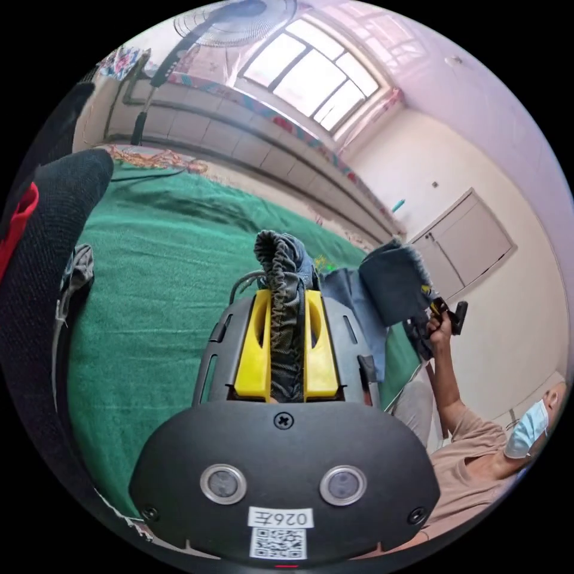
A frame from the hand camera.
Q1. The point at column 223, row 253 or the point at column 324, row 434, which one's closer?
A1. point at column 324, row 434

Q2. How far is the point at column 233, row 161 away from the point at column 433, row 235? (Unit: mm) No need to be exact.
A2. 2821

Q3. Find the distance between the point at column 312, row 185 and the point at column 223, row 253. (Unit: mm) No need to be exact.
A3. 1299

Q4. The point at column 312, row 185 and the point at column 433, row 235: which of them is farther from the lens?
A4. point at column 433, row 235

